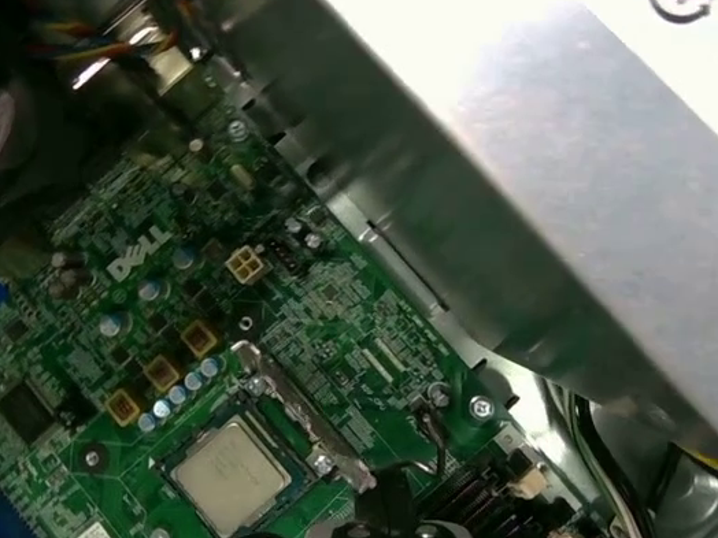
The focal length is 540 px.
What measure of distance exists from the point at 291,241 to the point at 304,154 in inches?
1.40

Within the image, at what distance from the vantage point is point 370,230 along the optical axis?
0.201 m

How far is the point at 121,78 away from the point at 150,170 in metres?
0.040

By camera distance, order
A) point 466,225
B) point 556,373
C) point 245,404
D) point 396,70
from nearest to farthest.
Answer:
1. point 396,70
2. point 466,225
3. point 556,373
4. point 245,404

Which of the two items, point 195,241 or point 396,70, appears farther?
point 195,241

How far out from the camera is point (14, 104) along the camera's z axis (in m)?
0.134

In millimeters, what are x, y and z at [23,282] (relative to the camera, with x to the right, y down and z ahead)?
(-125, 5, 197)

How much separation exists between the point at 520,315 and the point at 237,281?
0.410 ft

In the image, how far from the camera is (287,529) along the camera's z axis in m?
0.186

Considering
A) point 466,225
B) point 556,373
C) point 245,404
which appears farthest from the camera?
point 245,404

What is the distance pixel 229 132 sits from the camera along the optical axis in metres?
0.197

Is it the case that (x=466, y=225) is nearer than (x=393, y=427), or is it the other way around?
(x=466, y=225)

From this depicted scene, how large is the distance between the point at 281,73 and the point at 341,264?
89 millimetres

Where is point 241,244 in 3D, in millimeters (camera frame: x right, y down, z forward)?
(-42, -9, 195)

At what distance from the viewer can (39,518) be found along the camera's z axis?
0.632 ft

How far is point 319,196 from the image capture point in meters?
0.201

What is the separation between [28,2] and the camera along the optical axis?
0.130m

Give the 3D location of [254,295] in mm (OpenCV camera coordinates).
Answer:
(-38, 9, 194)

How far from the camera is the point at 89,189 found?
0.650ft

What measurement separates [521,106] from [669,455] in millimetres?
189

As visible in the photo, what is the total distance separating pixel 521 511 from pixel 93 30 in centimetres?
20.0

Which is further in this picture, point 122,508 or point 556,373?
point 122,508

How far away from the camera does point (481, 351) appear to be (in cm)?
20.0
